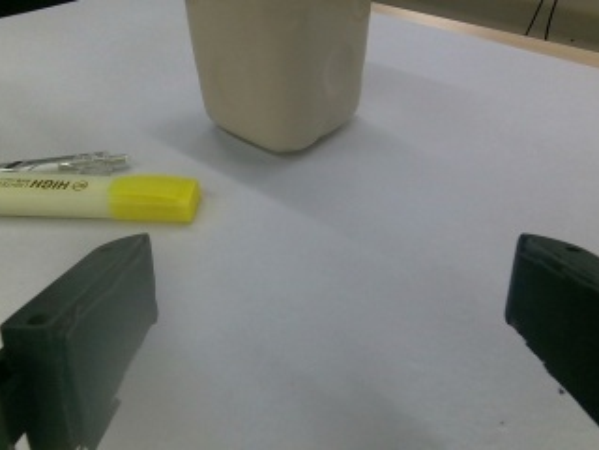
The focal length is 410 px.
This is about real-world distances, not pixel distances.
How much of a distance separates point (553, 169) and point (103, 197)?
238 mm

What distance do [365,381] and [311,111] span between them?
0.140 m

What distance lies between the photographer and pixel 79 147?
0.248 metres

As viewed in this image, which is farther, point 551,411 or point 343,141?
point 343,141

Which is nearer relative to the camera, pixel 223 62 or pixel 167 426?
pixel 167 426

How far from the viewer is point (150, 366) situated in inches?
5.69

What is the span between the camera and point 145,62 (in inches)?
13.37

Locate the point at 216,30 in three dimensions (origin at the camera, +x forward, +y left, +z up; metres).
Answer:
(0.203, 0.042, 0.097)

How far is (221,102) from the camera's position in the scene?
0.234m

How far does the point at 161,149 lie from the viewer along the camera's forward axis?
0.804 ft

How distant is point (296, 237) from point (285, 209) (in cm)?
2.1

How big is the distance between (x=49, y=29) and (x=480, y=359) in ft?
1.593

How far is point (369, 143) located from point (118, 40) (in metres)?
0.280

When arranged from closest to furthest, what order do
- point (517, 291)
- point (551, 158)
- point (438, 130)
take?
point (517, 291) → point (551, 158) → point (438, 130)

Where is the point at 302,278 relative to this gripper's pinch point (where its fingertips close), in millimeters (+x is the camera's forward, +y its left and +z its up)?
(61, 6, -16)

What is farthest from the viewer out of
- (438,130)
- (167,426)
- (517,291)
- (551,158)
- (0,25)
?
(0,25)

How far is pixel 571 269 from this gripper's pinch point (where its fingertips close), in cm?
5.7

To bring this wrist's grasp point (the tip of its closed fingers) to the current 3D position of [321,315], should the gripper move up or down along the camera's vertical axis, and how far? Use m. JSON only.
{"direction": "down", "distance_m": 0.029}

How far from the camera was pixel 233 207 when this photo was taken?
0.677ft

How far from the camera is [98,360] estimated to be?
0.219 ft

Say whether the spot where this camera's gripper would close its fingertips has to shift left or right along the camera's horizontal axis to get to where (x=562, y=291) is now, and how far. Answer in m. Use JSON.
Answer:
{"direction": "right", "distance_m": 0.043}

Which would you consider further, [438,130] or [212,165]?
[438,130]

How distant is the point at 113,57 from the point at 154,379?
31.0 centimetres

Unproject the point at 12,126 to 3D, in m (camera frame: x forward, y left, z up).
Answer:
(0.268, 0.193, 0.066)

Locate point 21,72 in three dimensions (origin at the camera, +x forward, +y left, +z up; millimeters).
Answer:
(332, 231, 127)

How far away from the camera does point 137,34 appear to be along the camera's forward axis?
1.278ft

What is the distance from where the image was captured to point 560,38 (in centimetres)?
123.6
